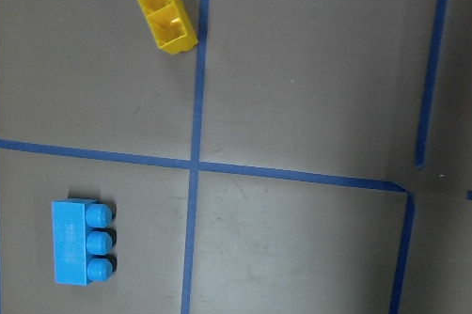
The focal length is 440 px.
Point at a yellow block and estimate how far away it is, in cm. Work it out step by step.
Position in the image: (165, 14)
Opposite edges: (150, 27), (185, 11)
Size in the image = √((185 − 150)² + (27 − 11)²) = 38 px
True size ≈ 3.7 cm
Distance = focal length × true size / size in the image = 440 × 3.7 / 38 = 42.8 cm
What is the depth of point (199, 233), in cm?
50.2
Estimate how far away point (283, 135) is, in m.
0.472
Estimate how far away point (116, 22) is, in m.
0.468
